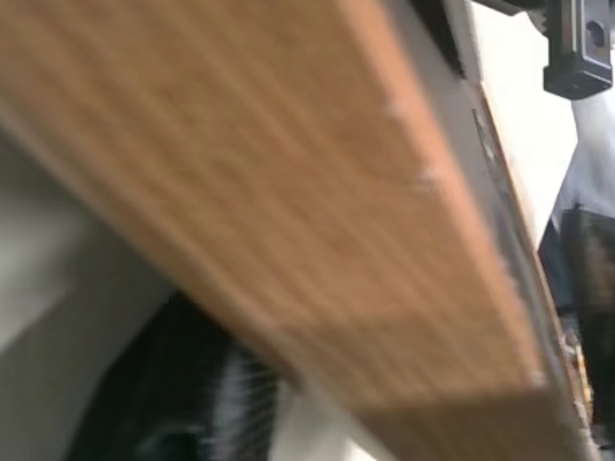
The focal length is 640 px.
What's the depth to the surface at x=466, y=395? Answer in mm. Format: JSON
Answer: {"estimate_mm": 65}
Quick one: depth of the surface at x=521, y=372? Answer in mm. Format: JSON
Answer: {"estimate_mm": 63}
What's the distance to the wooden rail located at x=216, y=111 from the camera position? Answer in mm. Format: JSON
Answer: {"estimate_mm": 51}
